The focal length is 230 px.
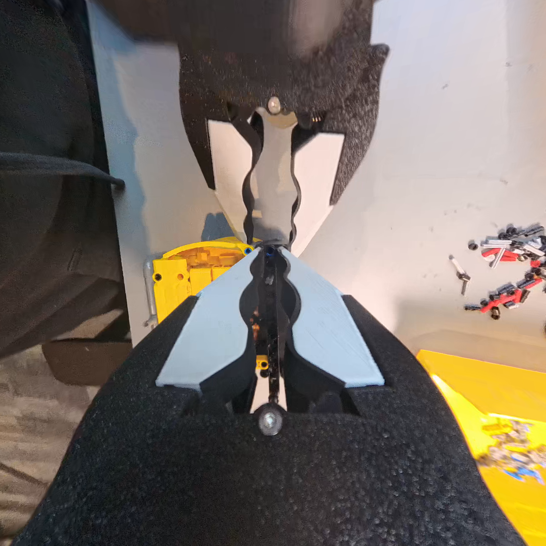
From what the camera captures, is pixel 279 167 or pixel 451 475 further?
pixel 279 167

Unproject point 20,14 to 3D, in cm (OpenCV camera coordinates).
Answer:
(-18.0, -18.4, 16.3)

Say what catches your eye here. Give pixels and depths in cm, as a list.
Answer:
- long black plastic beam [270, 319]: 15.4 cm

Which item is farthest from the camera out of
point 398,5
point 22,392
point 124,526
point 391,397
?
point 22,392

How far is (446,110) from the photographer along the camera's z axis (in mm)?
210

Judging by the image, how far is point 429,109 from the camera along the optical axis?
8.28 inches

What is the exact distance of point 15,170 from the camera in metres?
0.159

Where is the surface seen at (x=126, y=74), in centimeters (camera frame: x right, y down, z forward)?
(-13.4, -18.2, 21.0)

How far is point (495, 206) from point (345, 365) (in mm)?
285

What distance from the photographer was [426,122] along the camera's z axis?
214 millimetres

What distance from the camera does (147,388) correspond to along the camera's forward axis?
0.202 ft

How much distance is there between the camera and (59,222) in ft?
0.666

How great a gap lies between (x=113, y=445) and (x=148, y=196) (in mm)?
252

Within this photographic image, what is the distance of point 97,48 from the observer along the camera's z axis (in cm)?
20.4

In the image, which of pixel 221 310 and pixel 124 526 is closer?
pixel 124 526

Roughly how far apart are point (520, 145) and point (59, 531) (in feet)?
1.191

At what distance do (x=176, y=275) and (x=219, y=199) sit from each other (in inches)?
2.43

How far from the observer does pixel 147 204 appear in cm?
25.1
